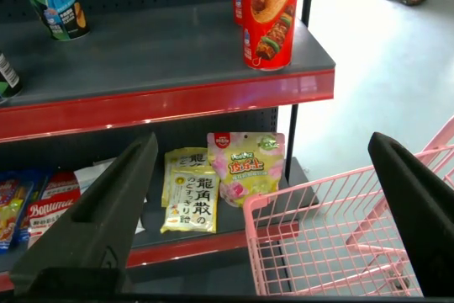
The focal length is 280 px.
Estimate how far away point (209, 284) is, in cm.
95.4
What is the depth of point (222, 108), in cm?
36.2
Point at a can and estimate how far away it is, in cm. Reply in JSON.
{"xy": [268, 13], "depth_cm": 30.8}
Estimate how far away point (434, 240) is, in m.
0.086
